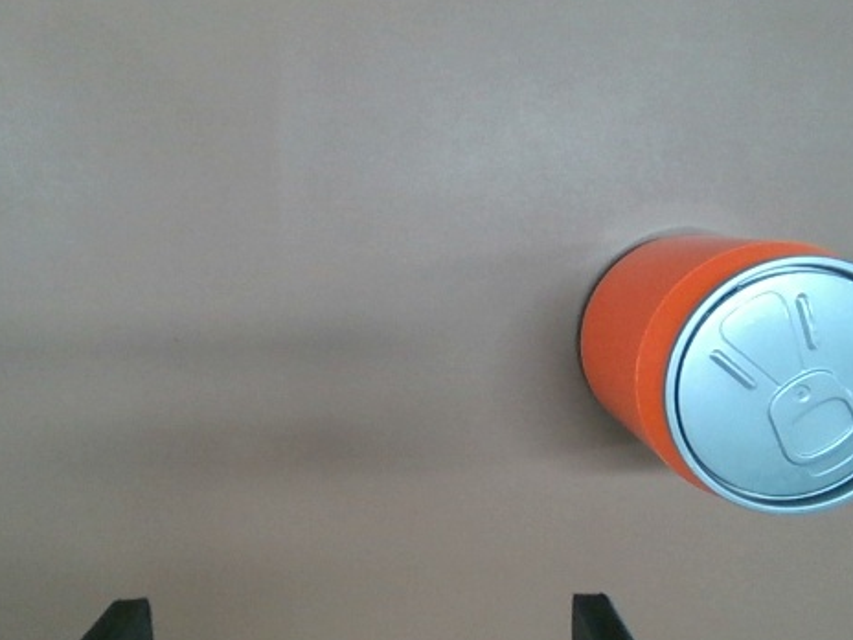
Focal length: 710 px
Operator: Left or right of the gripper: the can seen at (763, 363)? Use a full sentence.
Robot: With the gripper as reference, the can seen at (763, 363) sits to the right.
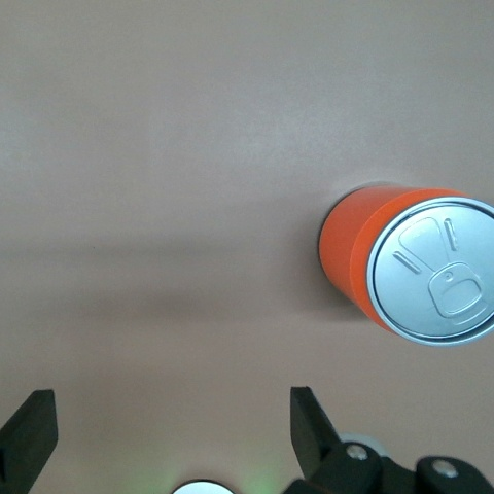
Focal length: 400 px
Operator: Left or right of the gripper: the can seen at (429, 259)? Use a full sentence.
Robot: With the gripper as reference, the can seen at (429, 259) sits to the right.
